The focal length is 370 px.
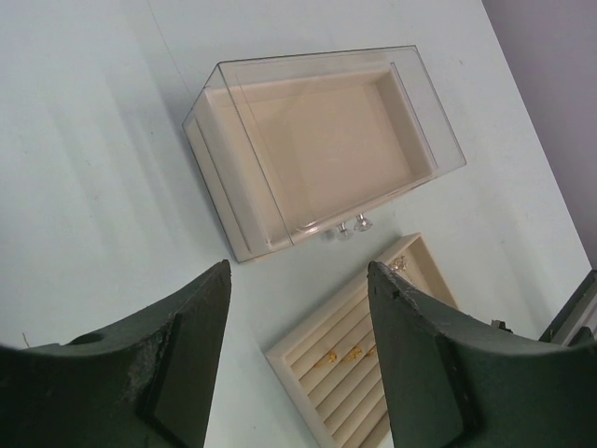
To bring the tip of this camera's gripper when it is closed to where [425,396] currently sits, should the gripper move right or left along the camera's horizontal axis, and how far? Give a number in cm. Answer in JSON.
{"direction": "right", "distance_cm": 3.0}

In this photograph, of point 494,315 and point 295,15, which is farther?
point 494,315

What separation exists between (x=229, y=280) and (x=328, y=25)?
0.42 metres

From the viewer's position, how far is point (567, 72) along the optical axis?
27.88 inches

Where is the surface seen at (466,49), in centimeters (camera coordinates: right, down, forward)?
(29.3, -31.6, 64.1)

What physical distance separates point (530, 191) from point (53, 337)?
0.73 m

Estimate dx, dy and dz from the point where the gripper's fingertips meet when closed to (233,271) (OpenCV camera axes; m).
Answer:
(-0.059, 0.022, 0.178)

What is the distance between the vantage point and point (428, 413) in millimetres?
81

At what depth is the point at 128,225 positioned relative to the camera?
0.945 ft

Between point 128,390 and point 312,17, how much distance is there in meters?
0.48

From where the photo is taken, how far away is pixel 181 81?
338mm

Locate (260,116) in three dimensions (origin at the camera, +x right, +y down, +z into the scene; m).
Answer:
(-0.036, -0.098, 0.322)

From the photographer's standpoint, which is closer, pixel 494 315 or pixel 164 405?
pixel 164 405

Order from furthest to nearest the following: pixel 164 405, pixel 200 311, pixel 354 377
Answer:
1. pixel 354 377
2. pixel 200 311
3. pixel 164 405

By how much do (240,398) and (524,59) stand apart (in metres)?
0.84

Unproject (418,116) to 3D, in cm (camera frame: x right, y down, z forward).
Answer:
(12.7, -12.1, 39.6)

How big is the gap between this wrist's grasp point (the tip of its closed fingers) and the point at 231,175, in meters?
0.16

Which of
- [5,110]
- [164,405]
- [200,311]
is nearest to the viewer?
[164,405]

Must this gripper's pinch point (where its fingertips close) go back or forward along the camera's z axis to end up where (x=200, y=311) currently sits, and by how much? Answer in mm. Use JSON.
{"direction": "back", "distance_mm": 44}

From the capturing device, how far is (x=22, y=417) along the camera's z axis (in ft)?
0.15

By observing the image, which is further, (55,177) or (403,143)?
(403,143)

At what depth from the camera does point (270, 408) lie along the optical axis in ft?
1.04

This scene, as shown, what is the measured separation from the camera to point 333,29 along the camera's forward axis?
0.47m

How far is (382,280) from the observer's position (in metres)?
0.12

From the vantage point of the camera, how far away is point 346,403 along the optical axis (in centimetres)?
34.4

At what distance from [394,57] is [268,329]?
0.30 metres

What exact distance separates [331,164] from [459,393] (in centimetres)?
30.6
